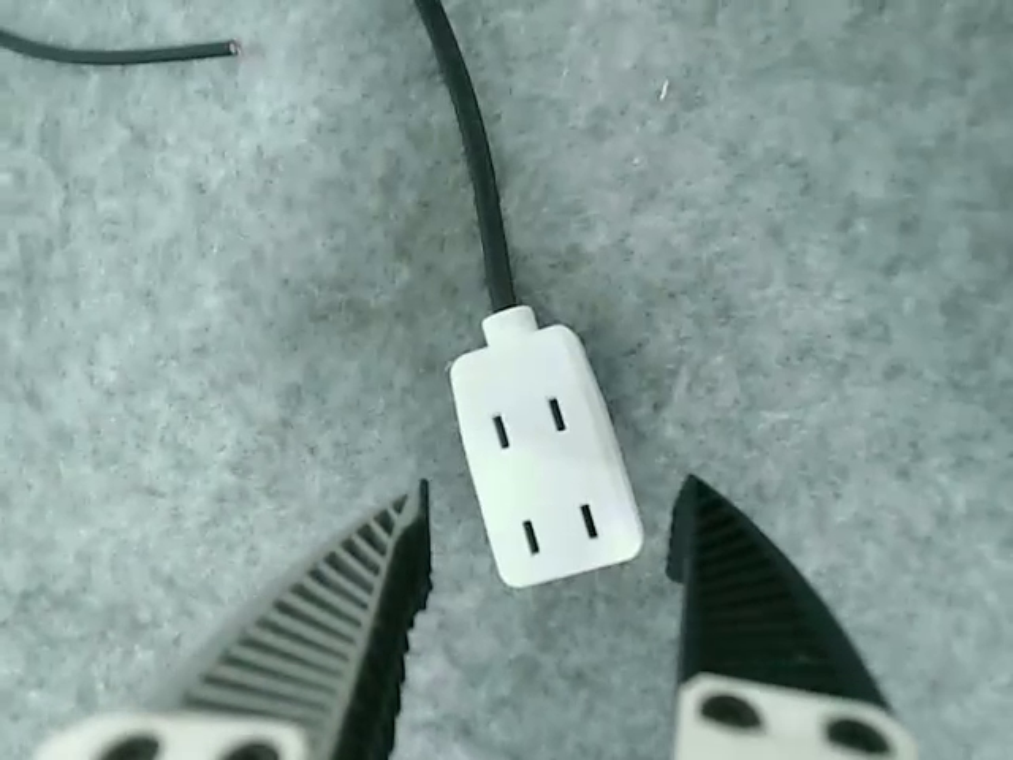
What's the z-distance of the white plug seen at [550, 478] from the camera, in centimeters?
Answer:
13.9 centimeters
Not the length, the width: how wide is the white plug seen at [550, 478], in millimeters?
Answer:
29 millimeters
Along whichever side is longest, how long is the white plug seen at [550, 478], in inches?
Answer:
2.2 inches
